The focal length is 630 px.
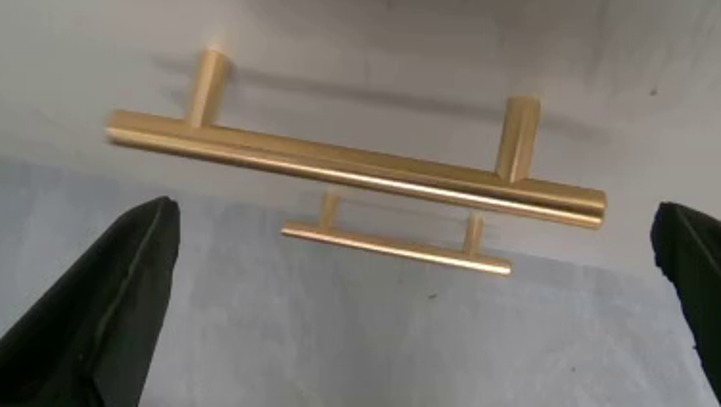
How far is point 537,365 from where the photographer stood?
55.8 cm

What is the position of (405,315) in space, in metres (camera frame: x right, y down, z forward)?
(0.043, 0.105, 0.582)

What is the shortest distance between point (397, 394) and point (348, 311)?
0.291ft

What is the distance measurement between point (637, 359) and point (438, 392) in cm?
18.1

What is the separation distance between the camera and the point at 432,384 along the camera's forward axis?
0.566 m

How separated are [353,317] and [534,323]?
0.546 feet

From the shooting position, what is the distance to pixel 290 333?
0.592 metres

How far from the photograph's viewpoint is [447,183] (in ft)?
0.649

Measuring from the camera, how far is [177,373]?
0.599m

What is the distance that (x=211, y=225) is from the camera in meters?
0.628

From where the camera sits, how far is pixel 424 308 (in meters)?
0.581

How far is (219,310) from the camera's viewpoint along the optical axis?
1.989ft

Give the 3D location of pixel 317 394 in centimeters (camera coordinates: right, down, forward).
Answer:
(-3.9, 17.8, 57.7)

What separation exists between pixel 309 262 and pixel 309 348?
8.2 centimetres

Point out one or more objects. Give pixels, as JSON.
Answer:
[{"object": "bottom drawer handle", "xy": [397, 248]}]
